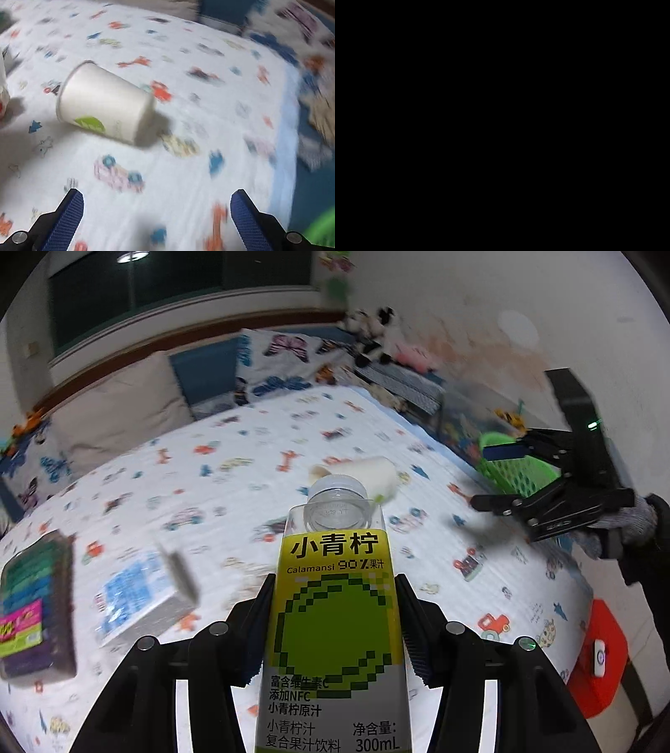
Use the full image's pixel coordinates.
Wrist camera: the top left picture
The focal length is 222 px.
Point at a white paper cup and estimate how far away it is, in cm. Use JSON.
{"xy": [103, 105], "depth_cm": 19.6}
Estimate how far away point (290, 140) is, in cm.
25.8
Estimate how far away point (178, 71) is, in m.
0.32
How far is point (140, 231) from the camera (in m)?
0.17
